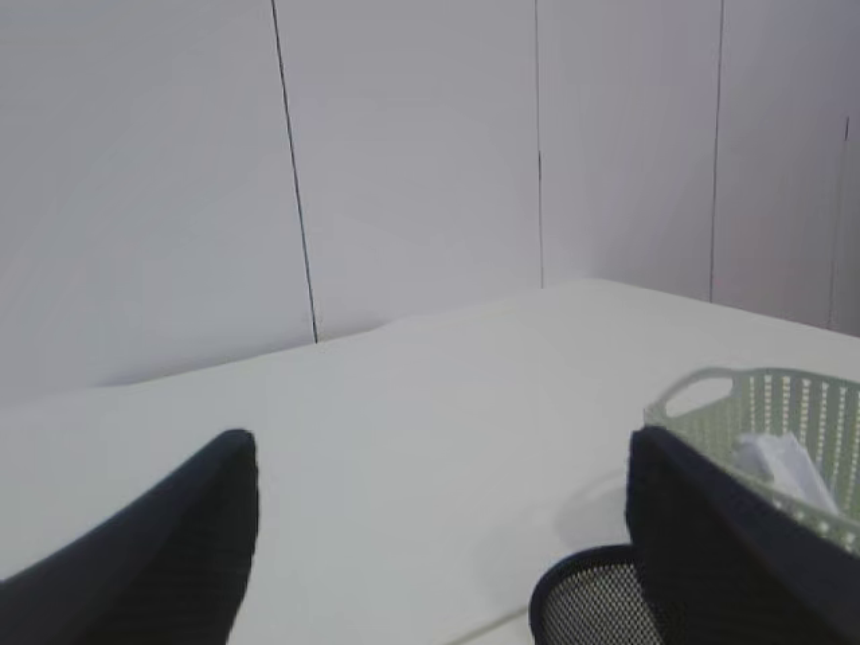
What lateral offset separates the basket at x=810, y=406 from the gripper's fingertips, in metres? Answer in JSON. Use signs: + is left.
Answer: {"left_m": -0.260}
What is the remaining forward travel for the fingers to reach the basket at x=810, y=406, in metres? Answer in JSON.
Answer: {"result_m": 0.306}
